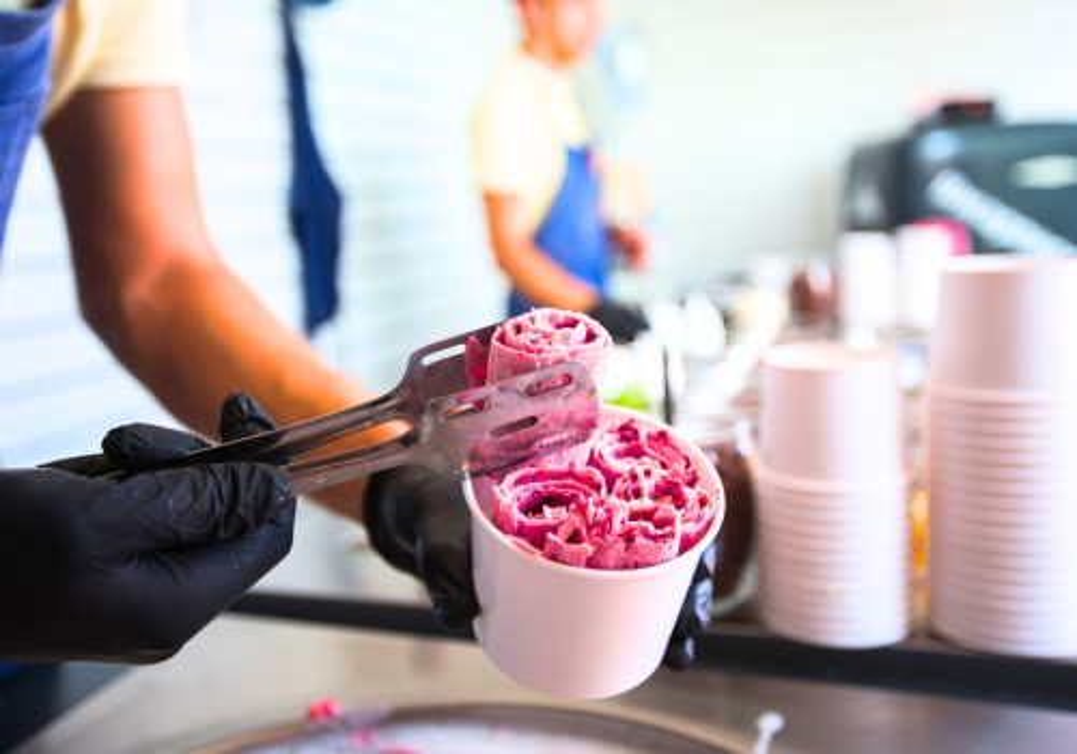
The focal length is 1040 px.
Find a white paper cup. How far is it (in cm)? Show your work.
Pixel: (578, 604)
Opposite edges: (477, 632), (694, 571)
Apparent size = sqrt((694 - 477)^2 + (632 - 571)^2) = 225 px
Actual size ≈ 8.7 cm
Depth = focal length * actual size / apparent size = 1040 * 8.7 / 225 = 40.2 cm
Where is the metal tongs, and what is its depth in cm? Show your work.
Pixel: (436, 429)
Opposite edges: (156, 468), (595, 395)
Apparent size = sqrt((595 - 156)^2 + (468 - 395)^2) = 445 px
Actual size ≈ 17.0 cm
Depth = focal length * actual size / apparent size = 1040 * 17.0 / 445 = 39.7 cm
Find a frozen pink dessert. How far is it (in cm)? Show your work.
Pixel: (608, 503)
Opposite edges: (492, 518), (714, 496)
Apparent size = sqrt((714 - 492)^2 + (518 - 496)^2) = 223 px
Actual size ≈ 8.7 cm
Depth = focal length * actual size / apparent size = 1040 * 8.7 / 223 = 40.6 cm
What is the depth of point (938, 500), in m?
0.544
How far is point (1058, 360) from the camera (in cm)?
50.1
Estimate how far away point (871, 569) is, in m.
0.535
